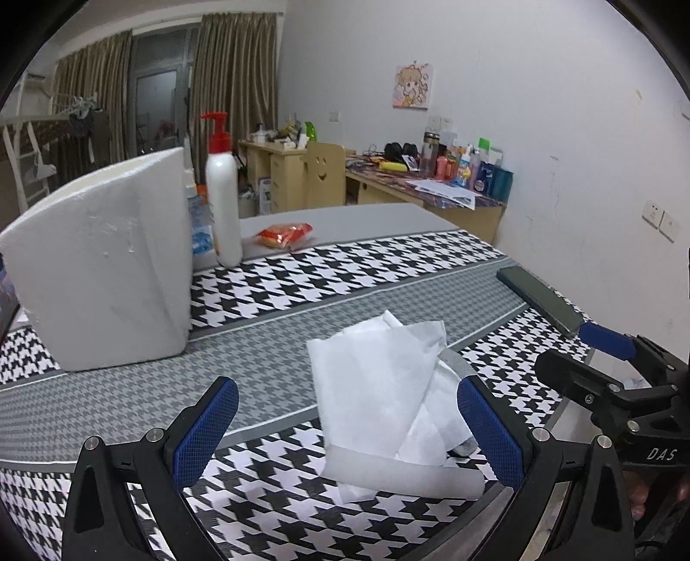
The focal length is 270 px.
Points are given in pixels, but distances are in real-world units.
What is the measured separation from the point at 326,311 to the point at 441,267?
0.204 m

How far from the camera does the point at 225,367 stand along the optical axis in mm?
203

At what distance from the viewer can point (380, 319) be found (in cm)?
18.4

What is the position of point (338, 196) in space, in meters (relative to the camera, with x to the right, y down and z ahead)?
(-0.035, -0.442, 1.073)

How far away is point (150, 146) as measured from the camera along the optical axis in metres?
2.375

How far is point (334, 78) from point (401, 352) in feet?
8.121

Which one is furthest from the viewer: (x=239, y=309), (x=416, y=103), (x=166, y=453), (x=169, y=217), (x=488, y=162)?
(x=416, y=103)

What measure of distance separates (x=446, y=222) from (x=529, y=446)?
0.575 metres

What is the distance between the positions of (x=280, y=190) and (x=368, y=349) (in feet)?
6.289

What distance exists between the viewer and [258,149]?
213.7 cm

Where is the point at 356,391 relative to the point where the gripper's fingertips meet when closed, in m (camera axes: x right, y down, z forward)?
(0.006, 0.022, 0.028)

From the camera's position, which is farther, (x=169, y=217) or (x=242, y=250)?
(x=242, y=250)

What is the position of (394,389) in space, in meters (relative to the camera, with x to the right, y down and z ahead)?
(0.029, 0.055, 0.155)

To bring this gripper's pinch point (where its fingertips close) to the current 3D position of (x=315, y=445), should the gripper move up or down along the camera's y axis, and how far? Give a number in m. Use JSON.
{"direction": "down", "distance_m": 0.064}

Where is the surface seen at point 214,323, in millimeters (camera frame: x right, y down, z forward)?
(-132, 23, 242)

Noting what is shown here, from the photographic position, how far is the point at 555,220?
2.630ft

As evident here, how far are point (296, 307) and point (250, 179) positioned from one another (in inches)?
107.90

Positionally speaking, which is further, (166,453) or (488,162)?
(488,162)

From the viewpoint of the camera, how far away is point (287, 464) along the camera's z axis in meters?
0.146

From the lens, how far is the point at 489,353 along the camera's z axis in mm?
243

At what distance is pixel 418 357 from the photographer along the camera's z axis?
0.158m

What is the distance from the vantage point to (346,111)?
1.727 meters

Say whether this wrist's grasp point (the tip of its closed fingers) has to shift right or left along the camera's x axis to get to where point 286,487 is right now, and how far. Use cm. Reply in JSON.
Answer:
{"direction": "left", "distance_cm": 3.8}

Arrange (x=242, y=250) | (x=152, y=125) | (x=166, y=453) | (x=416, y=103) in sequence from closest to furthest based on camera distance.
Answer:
(x=166, y=453)
(x=242, y=250)
(x=416, y=103)
(x=152, y=125)

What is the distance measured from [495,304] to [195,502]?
378 millimetres

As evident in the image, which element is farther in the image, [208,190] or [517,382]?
[208,190]

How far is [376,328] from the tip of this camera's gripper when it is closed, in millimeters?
45
